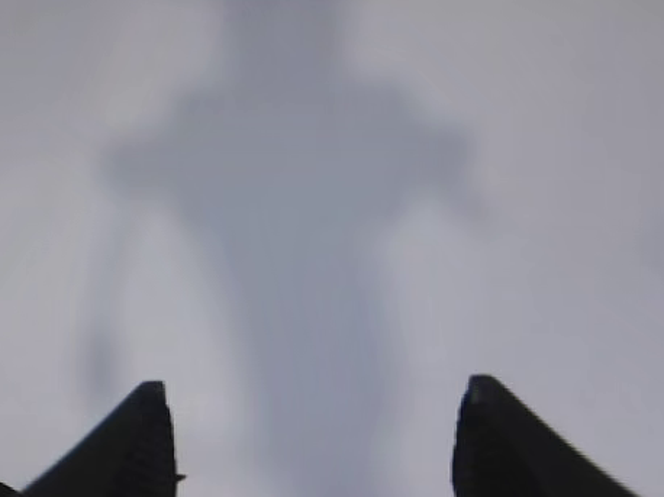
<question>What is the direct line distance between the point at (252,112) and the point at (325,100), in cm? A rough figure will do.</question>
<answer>Roughly 4 cm.</answer>
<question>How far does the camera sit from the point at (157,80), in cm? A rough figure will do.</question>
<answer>33 cm from the camera.</answer>
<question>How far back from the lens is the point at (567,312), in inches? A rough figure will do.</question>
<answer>Close to 14 in.</answer>
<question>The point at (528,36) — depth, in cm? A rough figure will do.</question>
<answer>Close to 35 cm.</answer>
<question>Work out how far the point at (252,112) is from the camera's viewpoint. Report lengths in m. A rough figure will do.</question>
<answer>Looks like 0.33 m.</answer>
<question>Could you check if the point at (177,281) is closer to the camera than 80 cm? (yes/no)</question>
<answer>yes</answer>
